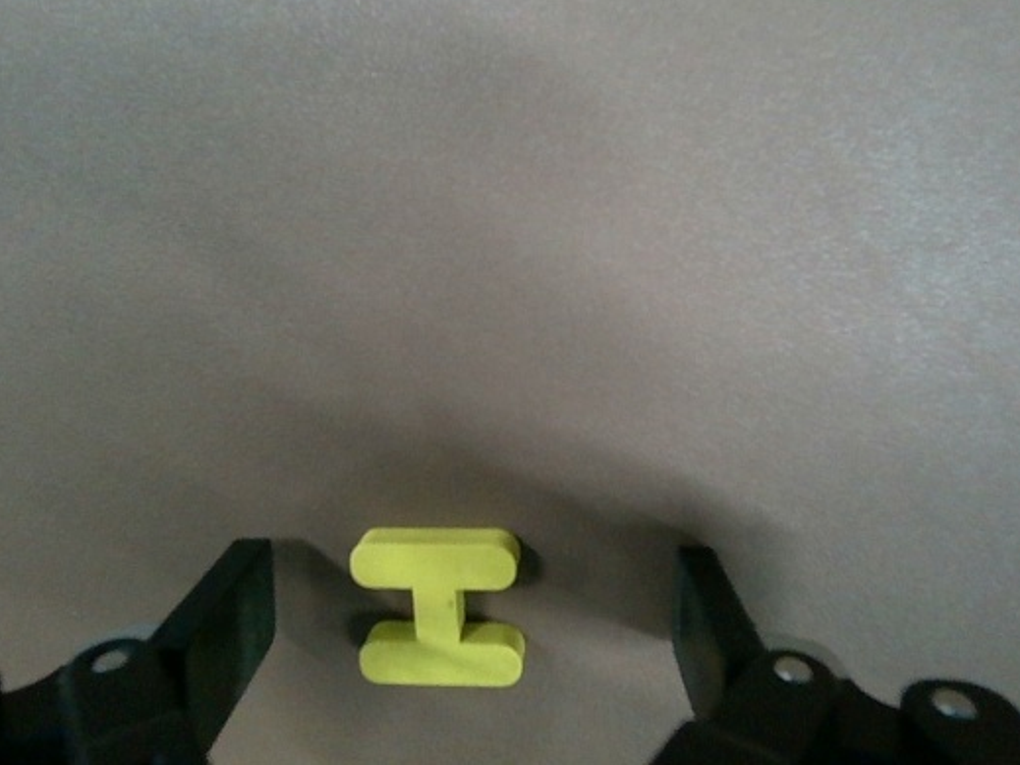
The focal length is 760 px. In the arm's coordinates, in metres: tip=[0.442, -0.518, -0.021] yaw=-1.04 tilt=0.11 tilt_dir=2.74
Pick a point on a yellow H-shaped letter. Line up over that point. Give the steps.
Yellow H-shaped letter: at (433, 647)
Spot straight below the gripper: (473, 589)
Gap right in the image ~ -0.004 m
Gap up in the image ~ 0.000 m
Image right, in the arm's axes = (cos(yaw), sin(yaw)) = (cos(-1.04), sin(-1.04)) = (0.506, -0.862)
Image up, in the arm's axes = (-sin(yaw), cos(yaw)) = (0.862, 0.506)
Move = gap right * image right + gap up * image up = -0.004 * (0.506, -0.862) + 0.000 * (0.862, 0.506) = (-0.002, 0.003) m
New position = tip + move = (0.442, -0.518) + (-0.002, 0.003) = (0.440, -0.515) m
Distance to move = sqrt((-0.002)**2 + 0.003**2) = 0.004 m
Lined up to begin with (within 0.02 m)? 0.004 < 0.02, so yes
